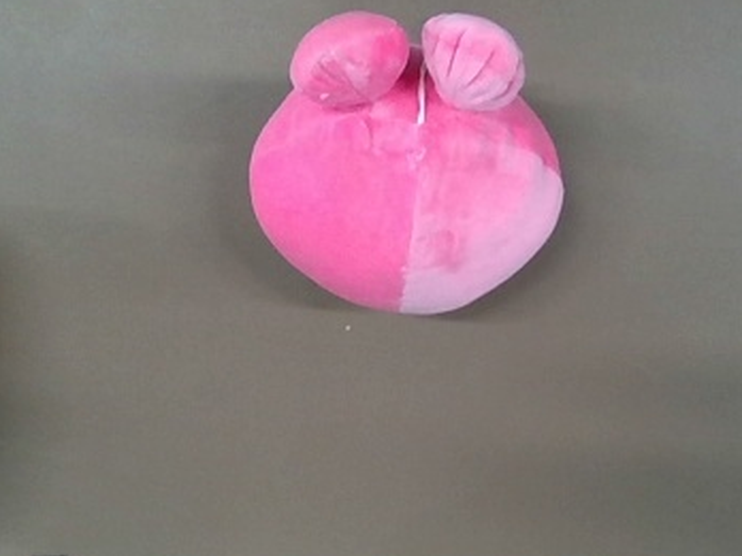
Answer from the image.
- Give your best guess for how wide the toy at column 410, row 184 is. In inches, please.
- The toy at column 410, row 184: about 7.0in.
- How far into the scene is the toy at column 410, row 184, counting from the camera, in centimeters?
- The toy at column 410, row 184 sits about 43.5cm away.
